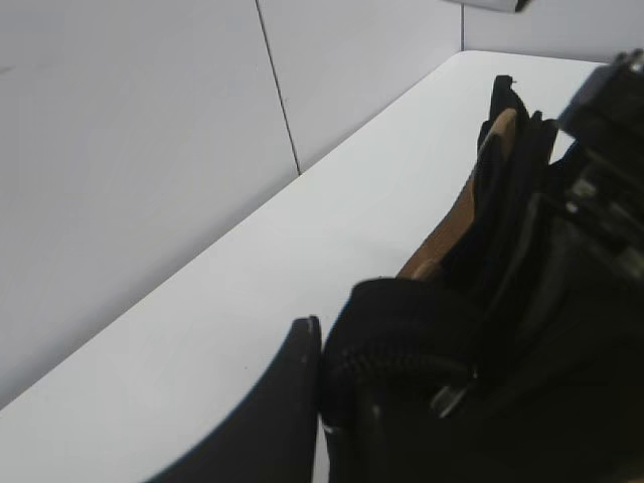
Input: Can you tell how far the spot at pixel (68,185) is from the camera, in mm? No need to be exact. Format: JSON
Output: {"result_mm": 404}
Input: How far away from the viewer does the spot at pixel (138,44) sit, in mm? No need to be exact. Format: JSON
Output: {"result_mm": 418}
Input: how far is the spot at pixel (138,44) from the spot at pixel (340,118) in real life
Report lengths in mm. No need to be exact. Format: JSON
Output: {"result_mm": 289}
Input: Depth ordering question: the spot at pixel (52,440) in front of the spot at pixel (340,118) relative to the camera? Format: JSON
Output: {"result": true}
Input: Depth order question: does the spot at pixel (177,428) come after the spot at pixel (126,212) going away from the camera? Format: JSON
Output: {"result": false}
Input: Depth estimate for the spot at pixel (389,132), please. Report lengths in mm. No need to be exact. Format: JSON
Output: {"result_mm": 656}
